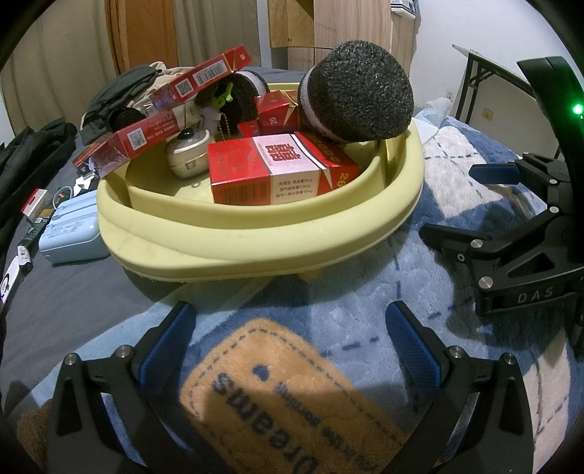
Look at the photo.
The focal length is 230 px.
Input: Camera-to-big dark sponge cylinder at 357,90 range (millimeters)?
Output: roughly 97 millimetres
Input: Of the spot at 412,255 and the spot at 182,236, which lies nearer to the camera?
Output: the spot at 182,236
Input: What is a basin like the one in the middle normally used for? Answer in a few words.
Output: Holding water or washing things
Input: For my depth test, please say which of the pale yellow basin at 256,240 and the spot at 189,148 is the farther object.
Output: the spot at 189,148
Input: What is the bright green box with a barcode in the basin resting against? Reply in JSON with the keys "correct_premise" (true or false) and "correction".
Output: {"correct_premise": false, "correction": "The boxes with barcodes in the basin are red, not bright green."}
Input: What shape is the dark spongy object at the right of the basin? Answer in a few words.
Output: A thick, rounded cylinder
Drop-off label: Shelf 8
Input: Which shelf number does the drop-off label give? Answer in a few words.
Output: Shelf 8
